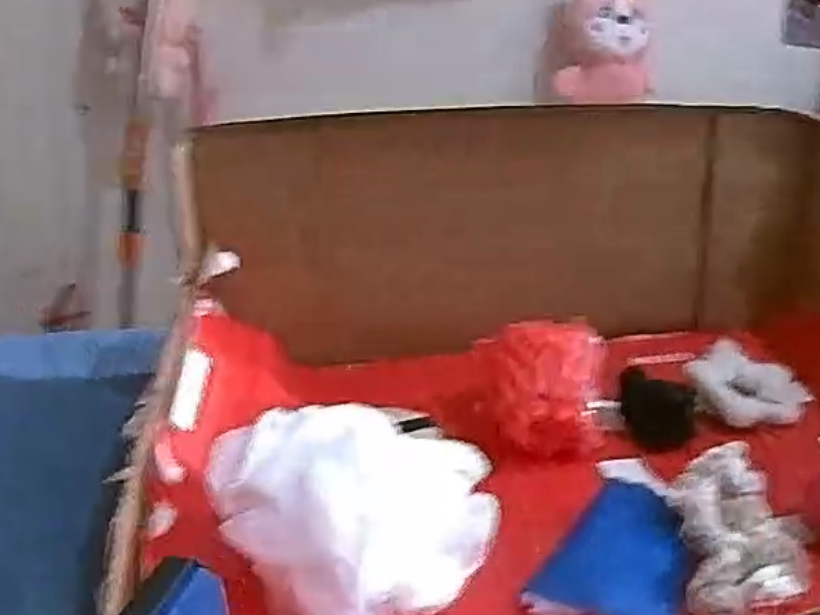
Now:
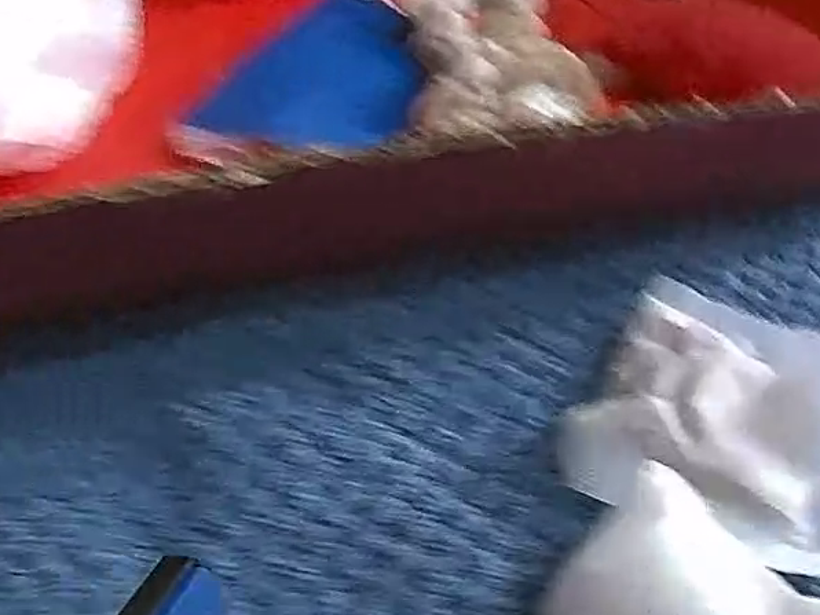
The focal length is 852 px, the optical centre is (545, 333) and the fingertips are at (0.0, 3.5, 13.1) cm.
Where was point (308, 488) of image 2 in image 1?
out of view
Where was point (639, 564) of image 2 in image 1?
out of view
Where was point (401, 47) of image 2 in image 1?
[674, 535]
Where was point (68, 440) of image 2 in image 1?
out of view
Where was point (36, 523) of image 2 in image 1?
out of view
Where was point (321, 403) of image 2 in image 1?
out of view
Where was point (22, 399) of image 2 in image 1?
out of view
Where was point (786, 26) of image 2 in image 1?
out of view
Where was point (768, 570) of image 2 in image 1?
out of view
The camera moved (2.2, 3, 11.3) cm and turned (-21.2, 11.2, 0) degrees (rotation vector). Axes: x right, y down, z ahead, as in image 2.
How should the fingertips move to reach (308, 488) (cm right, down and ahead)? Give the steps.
Same point in image 1: out of view, so can't triangulate
Depth ~ 14.1 cm
Right of the camera ~ -4.1 cm
Down from the camera ~ 2.7 cm
Offset = (right, down, depth) - fingertips = (-4.1, 2.7, 14.1) - (0.0, 3.5, 13.1) = (-4.1, -0.8, 1.0) cm
Between the fingers? maybe
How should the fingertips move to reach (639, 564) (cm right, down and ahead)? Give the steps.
Same point in image 1: out of view, so can't triangulate
Depth ~ 12.0 cm
Right of the camera ~ 1.4 cm
Down from the camera ~ 3.4 cm
Offset = (right, down, depth) - fingertips = (1.4, 3.4, 12.0) - (0.0, 3.5, 13.1) = (1.4, -0.1, -1.1) cm
Between the fingers? yes
